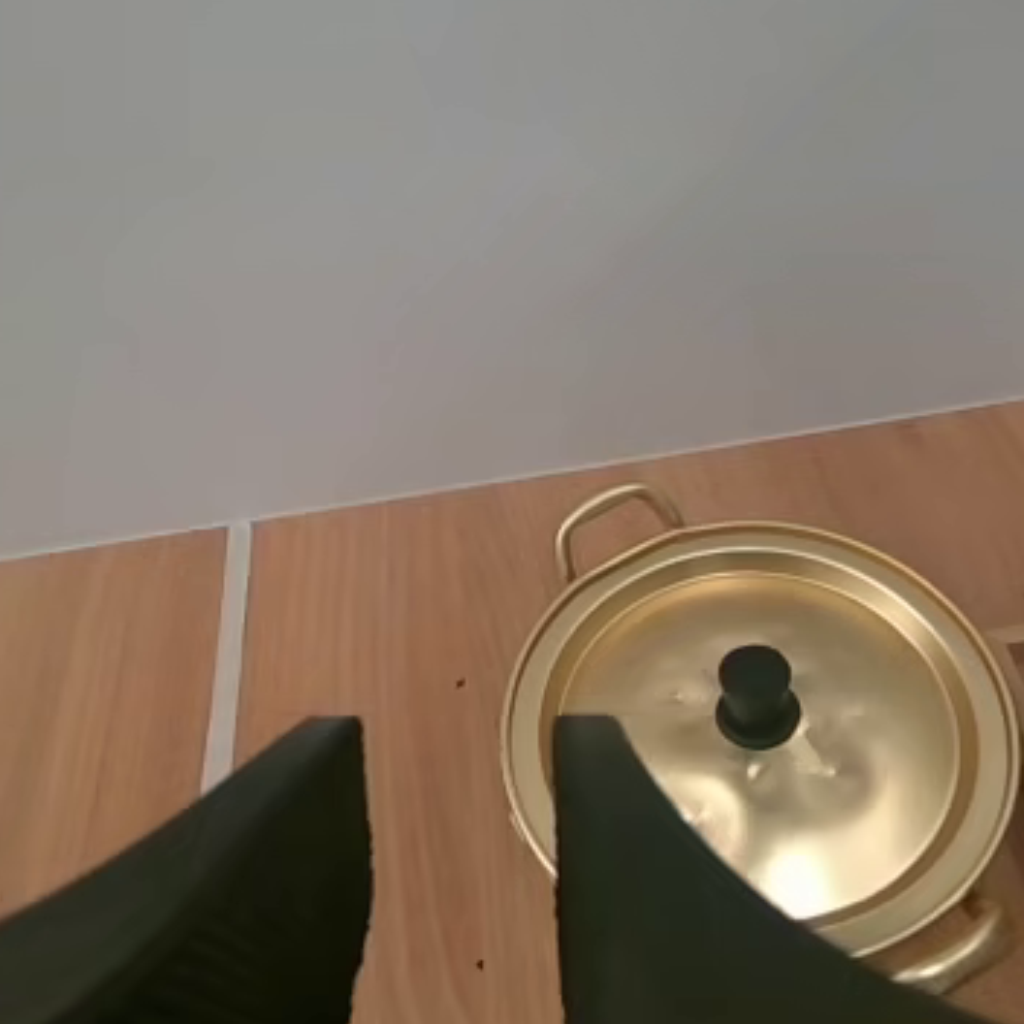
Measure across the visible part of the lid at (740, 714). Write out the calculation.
Actual span ≈ 16.8 cm
Opposite edges: (525, 654), (1012, 790)
Apparent span = √((1012 - 525)² + (790 - 654)²) = 506 px
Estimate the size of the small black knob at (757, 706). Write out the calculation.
Actual span ≈ 3.4 cm
Opposite edges: (757, 644), (757, 749)
Apparent span = 749 - 644 = 105 px
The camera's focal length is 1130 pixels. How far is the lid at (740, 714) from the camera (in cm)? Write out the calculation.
Distance = focal length · actual span / apparent span = 1130 · 16.8 / 506 = 37.5 cm
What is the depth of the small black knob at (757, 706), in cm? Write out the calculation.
Distance = focal length · actual span / apparent span = 1130 · 3.4 / 105 = 36.6 cm
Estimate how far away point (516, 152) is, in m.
0.438
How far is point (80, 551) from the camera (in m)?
0.569
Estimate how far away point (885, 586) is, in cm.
41.0
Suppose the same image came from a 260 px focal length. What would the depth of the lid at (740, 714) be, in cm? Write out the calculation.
Distance = focal length · actual span / apparent span = 260 · 16.8 / 506 = 8.6 cm
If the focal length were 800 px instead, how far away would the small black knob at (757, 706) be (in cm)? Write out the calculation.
Distance = focal length · actual span / apparent span = 800 · 3.4 / 105 = 25.9 cm
